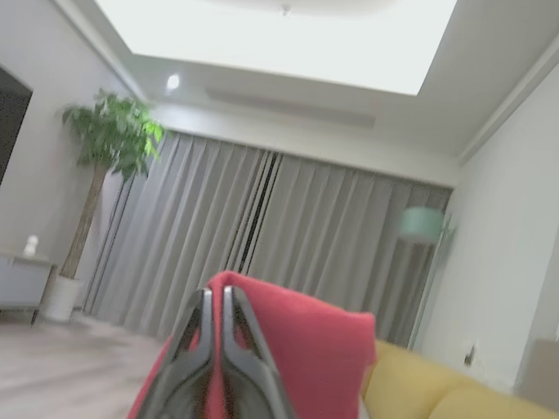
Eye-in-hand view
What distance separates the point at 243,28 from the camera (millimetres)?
2824 millimetres

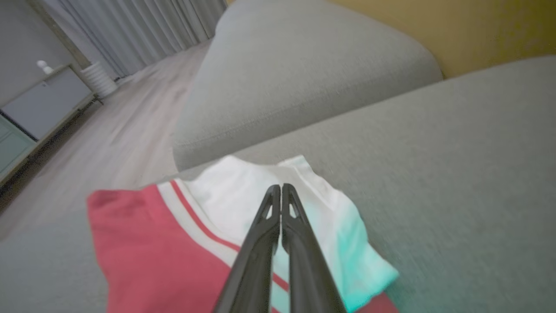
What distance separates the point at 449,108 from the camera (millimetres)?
213 millimetres

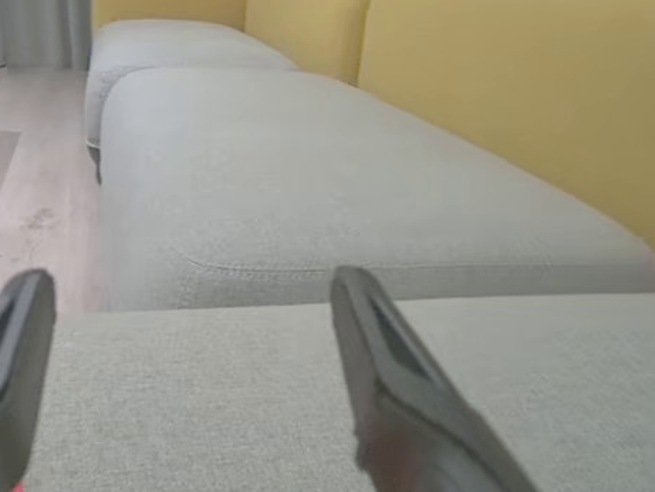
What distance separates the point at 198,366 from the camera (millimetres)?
389 millimetres

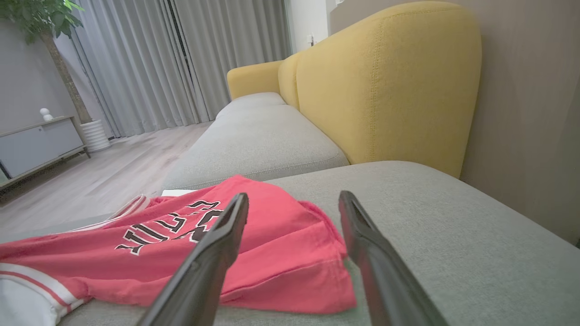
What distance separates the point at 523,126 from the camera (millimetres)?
484 millimetres

